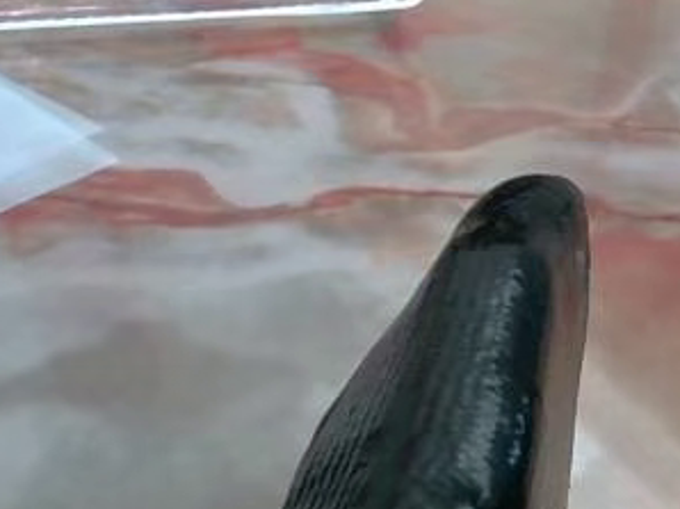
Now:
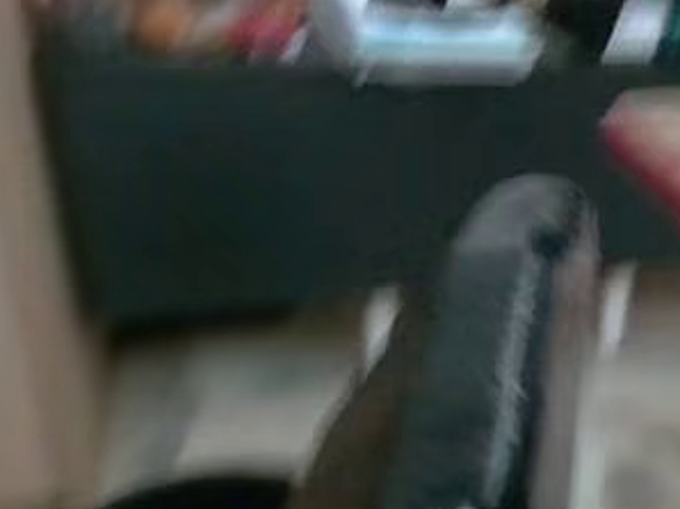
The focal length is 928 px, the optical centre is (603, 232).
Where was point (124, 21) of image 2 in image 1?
out of view
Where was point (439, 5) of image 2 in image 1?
out of view
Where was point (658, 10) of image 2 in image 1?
out of view
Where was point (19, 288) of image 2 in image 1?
out of view
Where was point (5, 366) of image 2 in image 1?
out of view
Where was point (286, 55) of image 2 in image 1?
out of view
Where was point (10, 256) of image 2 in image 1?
out of view
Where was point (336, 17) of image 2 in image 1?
out of view
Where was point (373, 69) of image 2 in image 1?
out of view
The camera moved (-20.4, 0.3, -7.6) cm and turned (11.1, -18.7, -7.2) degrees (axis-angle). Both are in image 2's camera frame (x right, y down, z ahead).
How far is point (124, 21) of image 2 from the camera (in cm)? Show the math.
Match in image 1: out of view, so can't triangulate
Depth by eye ≈ 105.0 cm
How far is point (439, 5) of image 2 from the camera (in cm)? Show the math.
Match in image 1: out of view, so can't triangulate
Depth by eye ≈ 112.5 cm
